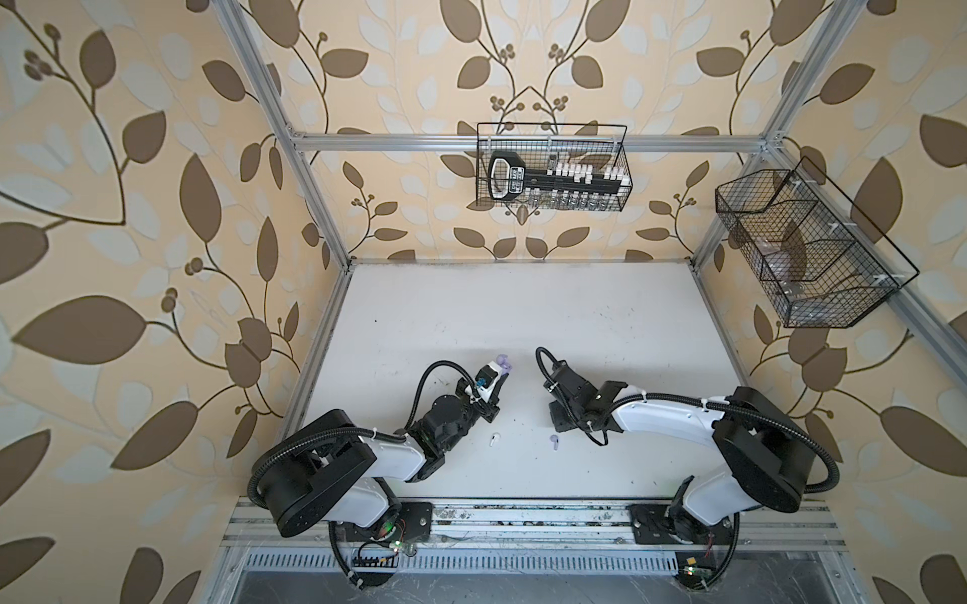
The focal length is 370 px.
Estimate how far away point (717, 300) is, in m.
1.177
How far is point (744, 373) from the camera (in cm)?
101.8
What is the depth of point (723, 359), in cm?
99.9
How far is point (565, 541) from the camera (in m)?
0.740
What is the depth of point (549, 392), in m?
0.713
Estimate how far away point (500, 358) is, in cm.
82.4
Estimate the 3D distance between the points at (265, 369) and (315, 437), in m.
0.545
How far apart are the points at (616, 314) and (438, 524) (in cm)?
70.8
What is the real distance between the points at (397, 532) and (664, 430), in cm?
55.2
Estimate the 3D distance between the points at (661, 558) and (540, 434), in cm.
32.4
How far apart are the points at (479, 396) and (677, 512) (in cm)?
40.7
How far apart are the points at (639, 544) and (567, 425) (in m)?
0.260
